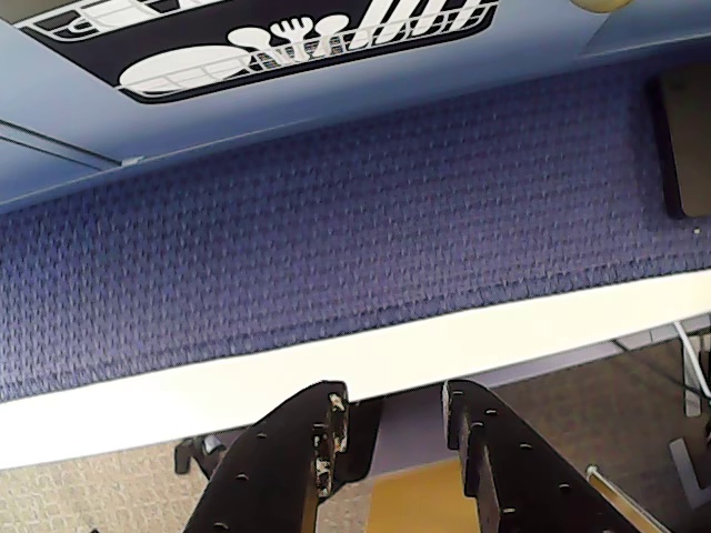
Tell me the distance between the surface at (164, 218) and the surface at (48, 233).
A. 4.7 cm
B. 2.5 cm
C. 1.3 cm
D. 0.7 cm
A.
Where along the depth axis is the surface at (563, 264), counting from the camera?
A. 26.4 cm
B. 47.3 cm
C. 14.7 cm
A.
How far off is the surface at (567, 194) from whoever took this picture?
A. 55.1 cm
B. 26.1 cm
B.
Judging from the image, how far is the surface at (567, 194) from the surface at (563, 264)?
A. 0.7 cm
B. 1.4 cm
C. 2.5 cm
C.
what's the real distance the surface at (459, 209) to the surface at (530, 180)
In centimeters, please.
2.8 cm
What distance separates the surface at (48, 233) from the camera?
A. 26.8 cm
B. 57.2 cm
A.
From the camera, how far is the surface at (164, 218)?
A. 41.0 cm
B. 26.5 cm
B.
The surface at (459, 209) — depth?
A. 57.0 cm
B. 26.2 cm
B.
